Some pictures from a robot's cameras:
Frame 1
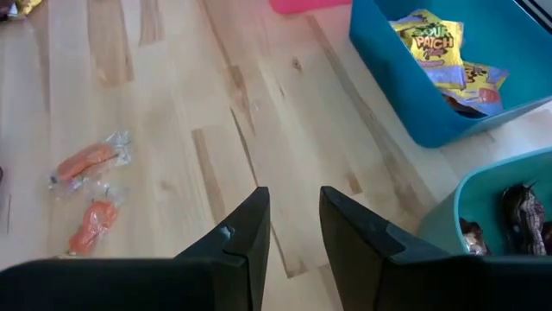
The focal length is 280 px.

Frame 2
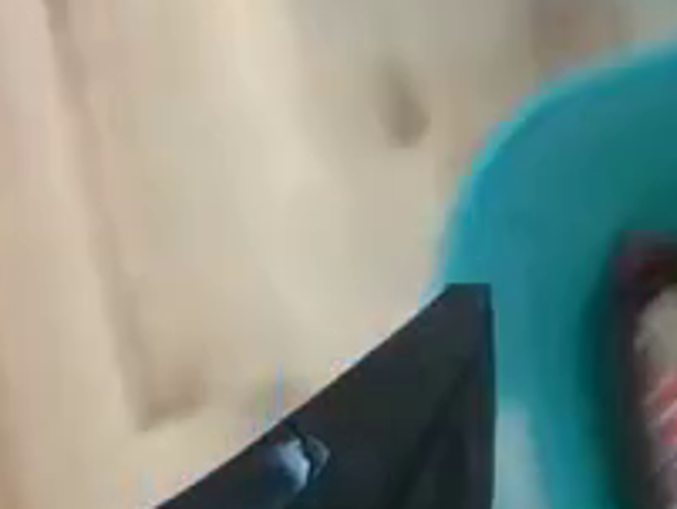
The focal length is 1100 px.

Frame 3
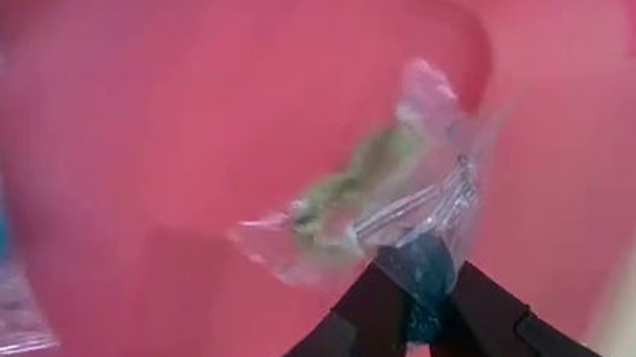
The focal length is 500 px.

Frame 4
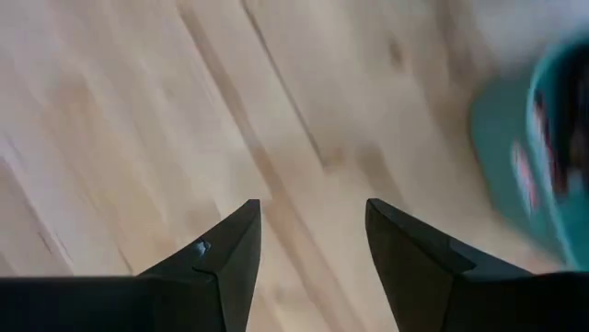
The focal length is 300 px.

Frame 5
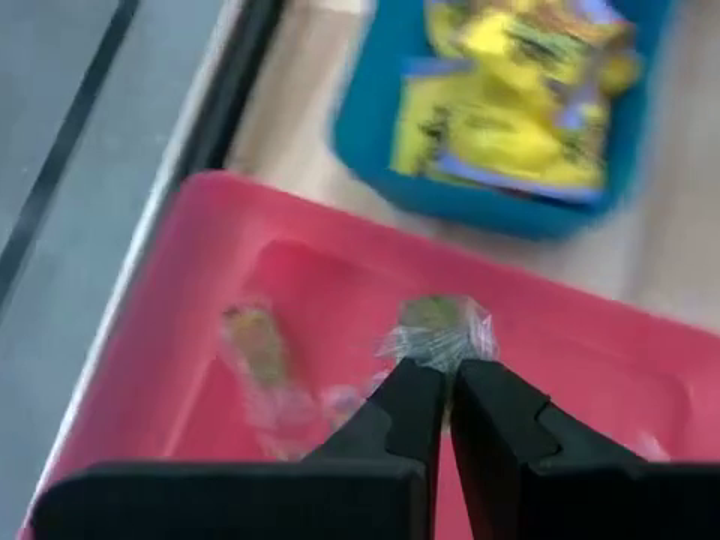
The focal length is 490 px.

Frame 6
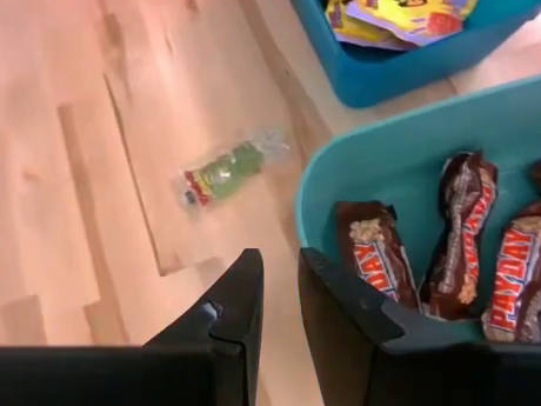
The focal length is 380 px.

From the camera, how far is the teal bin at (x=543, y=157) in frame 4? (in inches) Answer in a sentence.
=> The teal bin at (x=543, y=157) in frame 4 is at a depth of 6 inches.
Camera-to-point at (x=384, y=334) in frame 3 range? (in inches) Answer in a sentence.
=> The photo places the point at (x=384, y=334) in frame 3 at a depth of 3 inches.
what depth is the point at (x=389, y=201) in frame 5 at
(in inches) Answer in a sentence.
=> Looking through the camera, the point at (x=389, y=201) in frame 5 is about 10 inches away.
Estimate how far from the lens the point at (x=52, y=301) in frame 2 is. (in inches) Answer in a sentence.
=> The distance between the camera and the point at (x=52, y=301) in frame 2 comes out to 12 inches.
